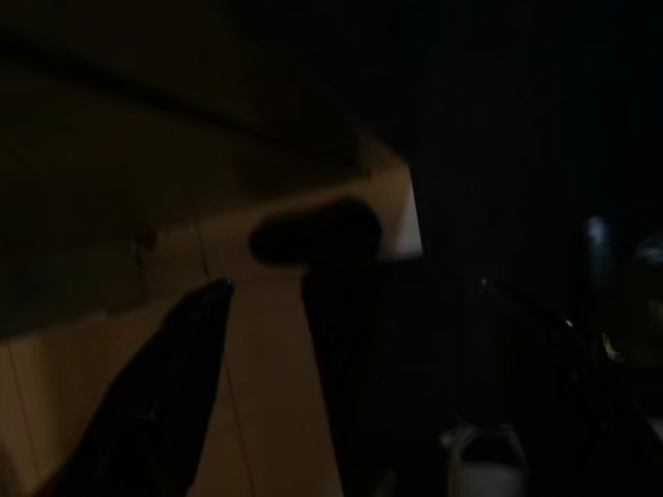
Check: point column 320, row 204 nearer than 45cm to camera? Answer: No.
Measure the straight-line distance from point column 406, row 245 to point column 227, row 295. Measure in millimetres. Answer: Approximately 541mm.
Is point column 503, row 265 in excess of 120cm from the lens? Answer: No.
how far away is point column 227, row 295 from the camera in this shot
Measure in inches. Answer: Approximately 4.1in.
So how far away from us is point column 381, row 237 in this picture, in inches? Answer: Approximately 25.0in.
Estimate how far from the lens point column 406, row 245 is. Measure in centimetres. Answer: Approximately 62.9cm.
